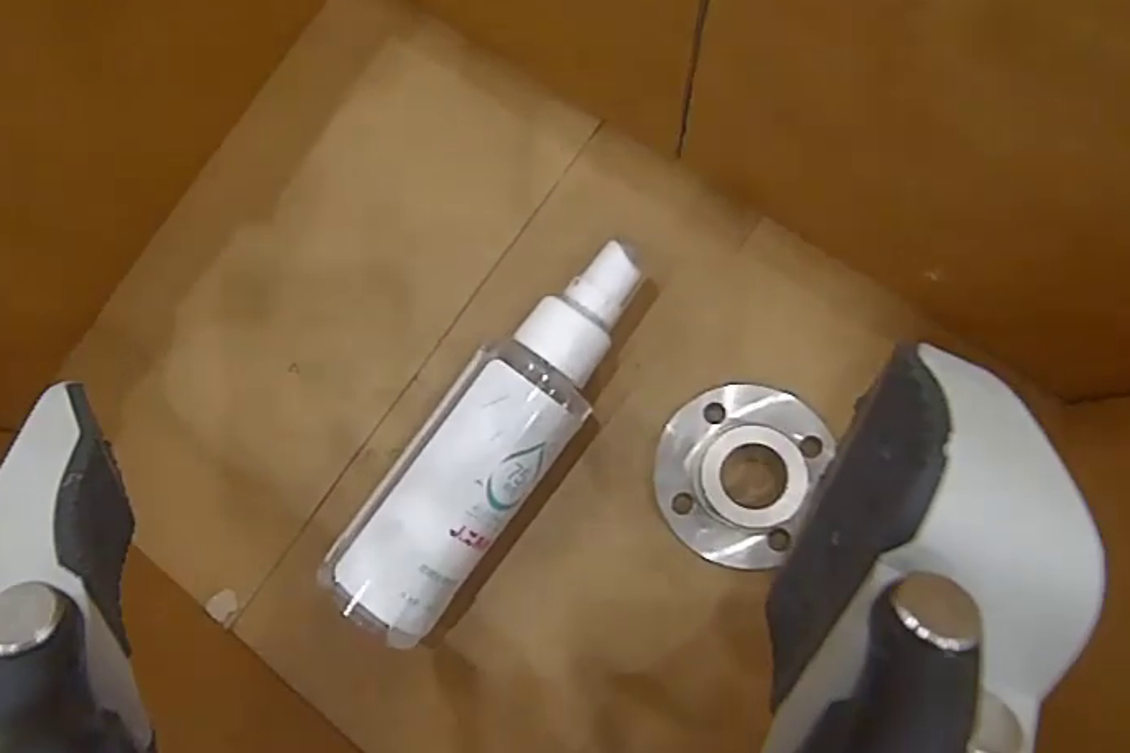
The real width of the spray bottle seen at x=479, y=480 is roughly 40 mm.
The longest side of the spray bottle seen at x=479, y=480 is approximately 136 mm.
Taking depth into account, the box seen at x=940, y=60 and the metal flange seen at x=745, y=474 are 130 mm apart.
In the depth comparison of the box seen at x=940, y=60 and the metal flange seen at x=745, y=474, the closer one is the box.
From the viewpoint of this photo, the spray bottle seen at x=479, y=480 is 230 mm away.
